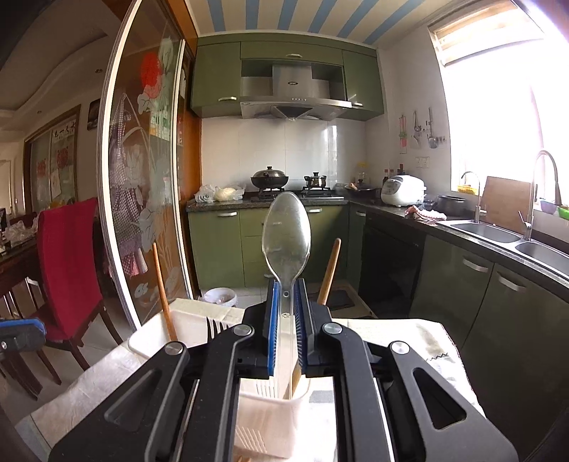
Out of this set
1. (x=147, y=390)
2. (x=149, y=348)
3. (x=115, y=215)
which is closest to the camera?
(x=147, y=390)

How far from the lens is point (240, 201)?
1.712 metres

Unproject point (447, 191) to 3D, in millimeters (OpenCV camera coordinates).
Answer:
(1156, -307, 1196)

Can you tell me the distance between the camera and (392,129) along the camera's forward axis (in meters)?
1.675

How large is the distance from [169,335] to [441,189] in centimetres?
170.5

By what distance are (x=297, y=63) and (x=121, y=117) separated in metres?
1.603

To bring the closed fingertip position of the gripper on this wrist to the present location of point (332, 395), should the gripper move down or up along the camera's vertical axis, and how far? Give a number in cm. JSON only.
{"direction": "down", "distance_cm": 17.8}

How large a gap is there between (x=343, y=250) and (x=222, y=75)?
1.817m

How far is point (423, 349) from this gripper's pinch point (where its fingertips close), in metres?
0.326

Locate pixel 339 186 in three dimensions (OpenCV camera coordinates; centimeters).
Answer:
(58.5, -49.6, 216.1)

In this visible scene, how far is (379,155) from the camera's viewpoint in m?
1.930

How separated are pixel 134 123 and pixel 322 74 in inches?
71.91

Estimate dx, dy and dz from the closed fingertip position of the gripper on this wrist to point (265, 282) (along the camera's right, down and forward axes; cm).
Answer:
(-14.7, 35.9, 166.2)

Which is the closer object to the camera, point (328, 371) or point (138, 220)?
point (328, 371)

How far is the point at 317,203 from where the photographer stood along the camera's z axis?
65.40 inches

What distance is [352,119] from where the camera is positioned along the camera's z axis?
79.89 inches

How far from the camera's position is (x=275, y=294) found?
109 mm

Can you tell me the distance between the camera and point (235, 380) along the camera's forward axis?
0.062m

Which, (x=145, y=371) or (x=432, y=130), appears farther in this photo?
(x=432, y=130)

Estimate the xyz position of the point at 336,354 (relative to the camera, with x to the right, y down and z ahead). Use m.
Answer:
(0.020, 0.044, 0.070)

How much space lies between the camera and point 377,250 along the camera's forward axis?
1.287 meters

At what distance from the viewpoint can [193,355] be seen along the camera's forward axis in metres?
0.071

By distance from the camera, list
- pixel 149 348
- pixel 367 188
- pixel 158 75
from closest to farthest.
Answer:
pixel 149 348, pixel 158 75, pixel 367 188

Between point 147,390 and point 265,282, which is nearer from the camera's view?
point 147,390

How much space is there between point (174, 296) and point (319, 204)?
1.233m

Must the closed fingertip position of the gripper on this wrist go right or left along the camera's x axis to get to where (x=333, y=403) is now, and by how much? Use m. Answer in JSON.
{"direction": "right", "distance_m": 0.065}

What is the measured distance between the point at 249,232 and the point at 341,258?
792 millimetres
